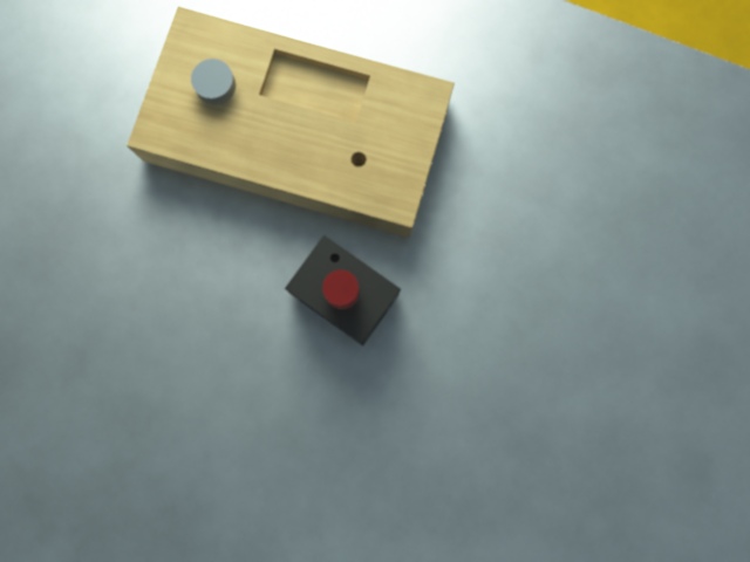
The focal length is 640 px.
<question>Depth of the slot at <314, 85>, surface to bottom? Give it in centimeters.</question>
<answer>0.8 cm</answer>
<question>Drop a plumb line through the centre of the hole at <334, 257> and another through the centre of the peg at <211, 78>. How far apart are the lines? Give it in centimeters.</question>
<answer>15.9 cm</answer>
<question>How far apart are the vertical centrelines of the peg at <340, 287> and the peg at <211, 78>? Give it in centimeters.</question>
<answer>18.3 cm</answer>
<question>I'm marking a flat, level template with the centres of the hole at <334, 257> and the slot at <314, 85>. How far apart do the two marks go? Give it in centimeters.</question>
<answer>13.3 cm</answer>
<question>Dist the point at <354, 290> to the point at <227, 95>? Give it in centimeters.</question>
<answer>17.7 cm</answer>
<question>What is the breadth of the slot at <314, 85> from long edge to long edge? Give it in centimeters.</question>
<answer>3.8 cm</answer>
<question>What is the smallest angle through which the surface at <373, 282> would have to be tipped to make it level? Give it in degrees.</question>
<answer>0 degrees</answer>
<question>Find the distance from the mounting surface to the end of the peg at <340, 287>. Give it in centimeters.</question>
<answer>2.7 cm</answer>
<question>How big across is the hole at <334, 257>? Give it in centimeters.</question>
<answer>0.7 cm</answer>
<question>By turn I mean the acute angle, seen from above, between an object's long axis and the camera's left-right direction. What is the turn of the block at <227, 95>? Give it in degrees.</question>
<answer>16 degrees</answer>
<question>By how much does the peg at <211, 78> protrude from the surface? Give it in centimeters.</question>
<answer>1.2 cm</answer>
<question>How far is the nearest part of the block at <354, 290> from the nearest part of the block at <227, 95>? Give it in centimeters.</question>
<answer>2.4 cm</answer>
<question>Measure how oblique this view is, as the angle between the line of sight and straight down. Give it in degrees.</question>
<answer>8 degrees</answer>
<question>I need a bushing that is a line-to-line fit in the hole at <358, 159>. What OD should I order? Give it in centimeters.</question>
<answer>1.2 cm</answer>
